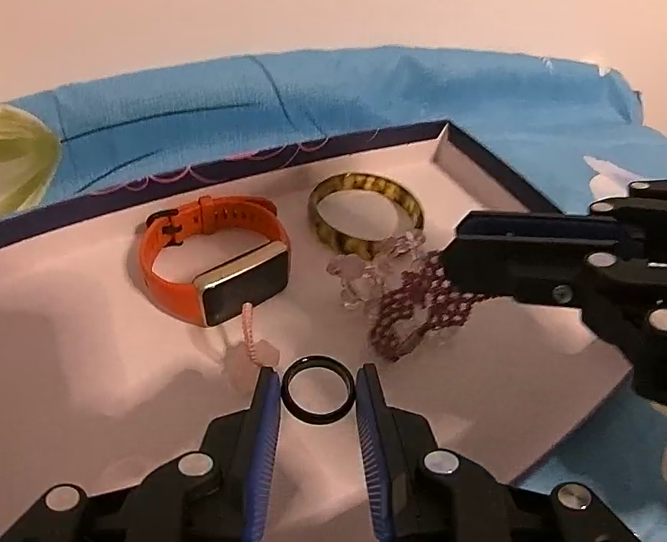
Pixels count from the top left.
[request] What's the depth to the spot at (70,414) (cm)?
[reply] Approximately 13.7 cm.
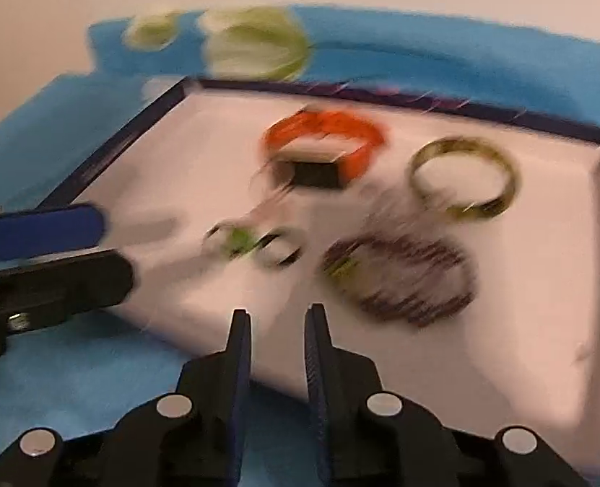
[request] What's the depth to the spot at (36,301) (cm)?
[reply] Approximately 10.7 cm.
